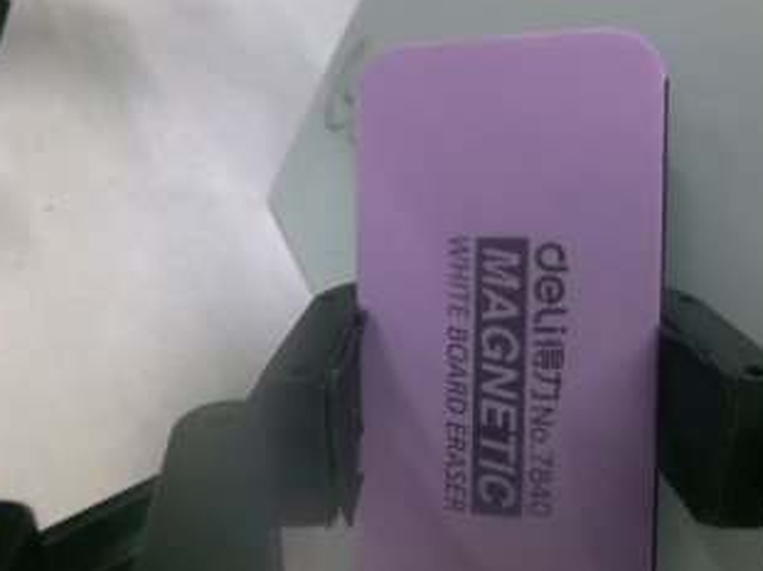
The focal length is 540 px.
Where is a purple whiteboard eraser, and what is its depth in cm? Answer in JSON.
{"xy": [513, 124], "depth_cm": 7.8}
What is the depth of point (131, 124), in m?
0.22
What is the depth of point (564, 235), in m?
0.08
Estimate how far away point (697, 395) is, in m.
0.07
